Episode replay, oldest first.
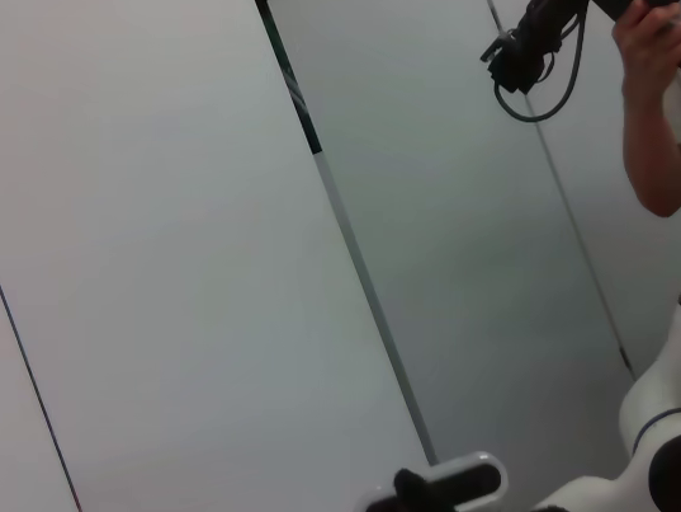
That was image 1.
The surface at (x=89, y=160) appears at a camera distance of 0.86 m.
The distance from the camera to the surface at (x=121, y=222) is 0.86 m.
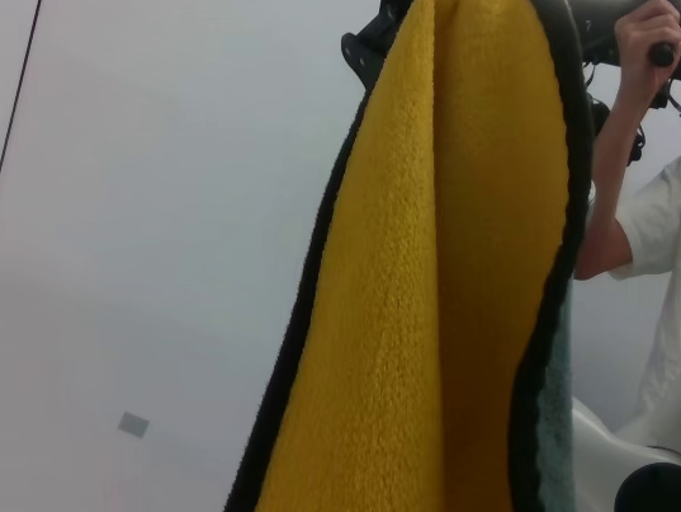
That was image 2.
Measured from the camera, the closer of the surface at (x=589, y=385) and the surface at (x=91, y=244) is the surface at (x=91, y=244).
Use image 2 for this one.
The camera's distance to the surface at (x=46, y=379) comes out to 0.81 m.
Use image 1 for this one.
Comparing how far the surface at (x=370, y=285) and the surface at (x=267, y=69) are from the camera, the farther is the surface at (x=370, y=285).
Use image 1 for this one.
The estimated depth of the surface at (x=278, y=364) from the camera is 0.88 m.
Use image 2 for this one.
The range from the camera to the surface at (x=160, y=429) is 0.84 m.
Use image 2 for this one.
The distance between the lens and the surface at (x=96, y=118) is 0.84 m.
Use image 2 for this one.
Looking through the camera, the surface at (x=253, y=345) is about 0.87 m away.
